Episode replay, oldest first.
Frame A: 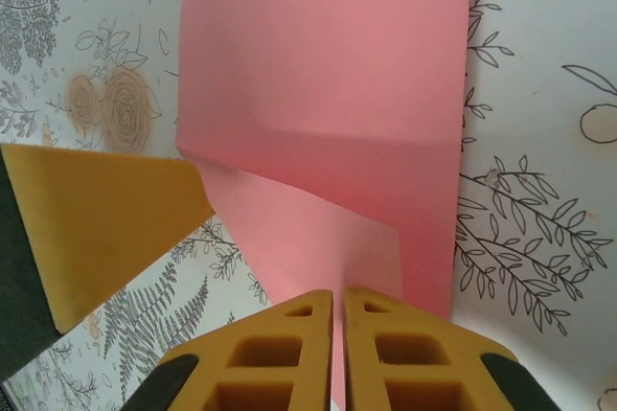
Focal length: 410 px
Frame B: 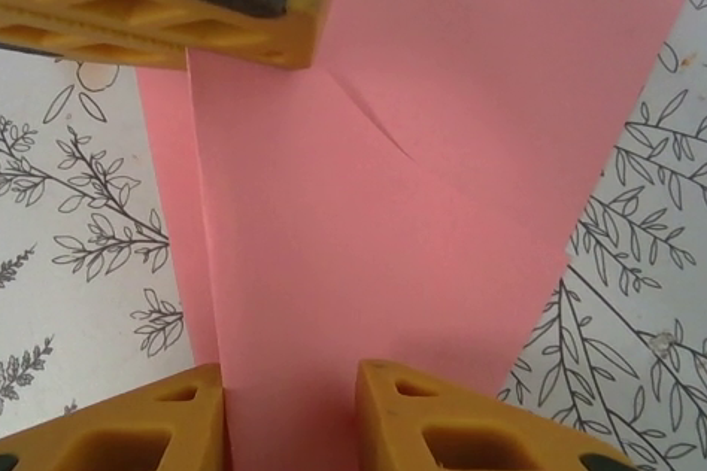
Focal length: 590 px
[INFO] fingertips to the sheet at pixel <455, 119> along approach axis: 3.4 centimetres
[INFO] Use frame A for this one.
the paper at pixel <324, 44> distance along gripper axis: 4.8 centimetres
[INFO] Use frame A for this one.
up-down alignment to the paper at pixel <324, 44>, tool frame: 5.0 centimetres up
